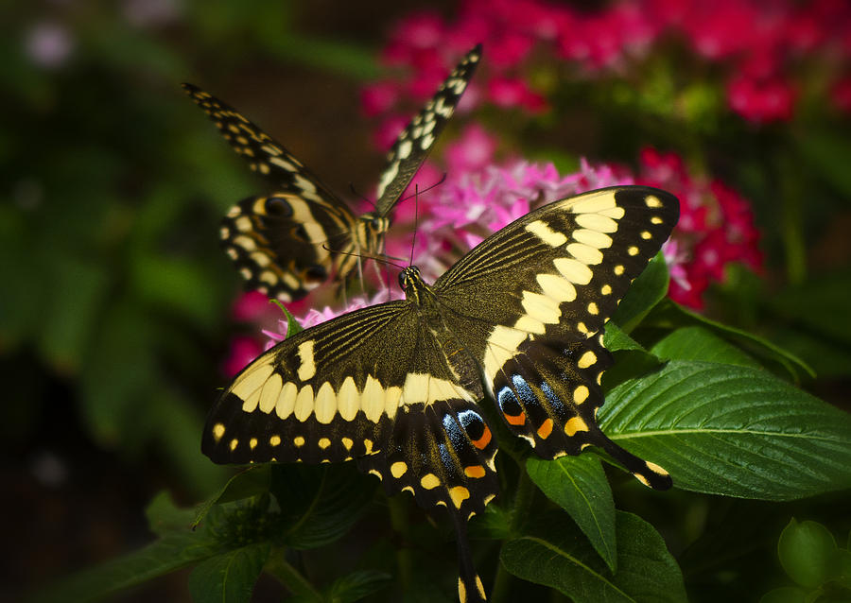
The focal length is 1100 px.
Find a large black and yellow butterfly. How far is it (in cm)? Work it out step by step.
Location: (307, 207)
Edges: (231, 255), (480, 57)
Span in the image = √((480 − 231)² + (255 − 57)²) = 318 px
True span ≈ 6.9 cm
Depth = focal length × true span ÷ span in the image = 1100 × 6.9 ÷ 318 = 23.9 cm
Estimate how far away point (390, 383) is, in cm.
17.3
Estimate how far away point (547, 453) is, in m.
0.16
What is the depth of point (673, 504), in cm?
23.9
